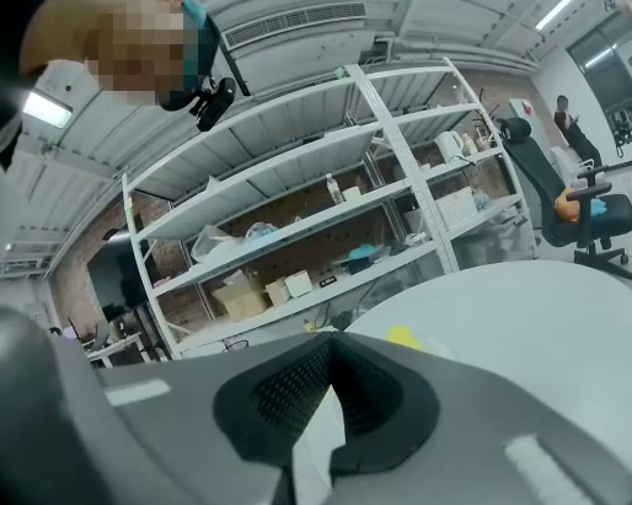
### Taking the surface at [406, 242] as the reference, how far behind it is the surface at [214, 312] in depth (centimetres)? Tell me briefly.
Roughly 54 cm.

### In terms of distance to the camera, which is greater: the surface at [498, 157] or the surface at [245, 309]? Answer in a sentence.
My answer is the surface at [498, 157].

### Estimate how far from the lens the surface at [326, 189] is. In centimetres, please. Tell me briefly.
Roughly 159 cm from the viewpoint.

